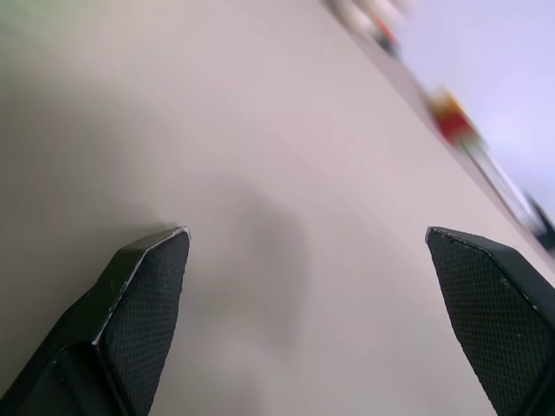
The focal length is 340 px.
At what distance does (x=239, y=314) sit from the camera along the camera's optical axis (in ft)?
0.33

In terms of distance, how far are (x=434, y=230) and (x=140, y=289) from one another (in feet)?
0.25

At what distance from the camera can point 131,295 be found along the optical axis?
0.06m

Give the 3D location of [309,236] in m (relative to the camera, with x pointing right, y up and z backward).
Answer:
(0.013, -0.012, -0.144)

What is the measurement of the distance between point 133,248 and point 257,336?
0.158ft

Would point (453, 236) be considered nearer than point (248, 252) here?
Yes

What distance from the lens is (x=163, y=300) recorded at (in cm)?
7.7

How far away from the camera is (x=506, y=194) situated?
2.203 feet

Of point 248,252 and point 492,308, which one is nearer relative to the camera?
point 492,308

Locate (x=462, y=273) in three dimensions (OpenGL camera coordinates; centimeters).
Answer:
(4.4, -1.6, -8.1)

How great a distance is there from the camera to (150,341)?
7.0 cm

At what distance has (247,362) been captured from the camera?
0.09 m

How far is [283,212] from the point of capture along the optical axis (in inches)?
5.53

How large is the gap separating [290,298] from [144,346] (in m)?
0.06

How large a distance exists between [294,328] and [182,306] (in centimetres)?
4.1

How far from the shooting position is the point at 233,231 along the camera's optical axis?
11.6 cm

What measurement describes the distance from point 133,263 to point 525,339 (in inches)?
2.98

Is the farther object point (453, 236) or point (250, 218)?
point (250, 218)

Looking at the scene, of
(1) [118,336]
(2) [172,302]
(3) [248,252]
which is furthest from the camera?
(3) [248,252]

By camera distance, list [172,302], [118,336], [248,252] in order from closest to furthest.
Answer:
[118,336] → [172,302] → [248,252]

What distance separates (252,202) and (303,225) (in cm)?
2.7

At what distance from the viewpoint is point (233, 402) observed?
8.5 cm

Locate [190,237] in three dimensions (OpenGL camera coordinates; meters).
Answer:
(-0.026, -0.008, -0.101)
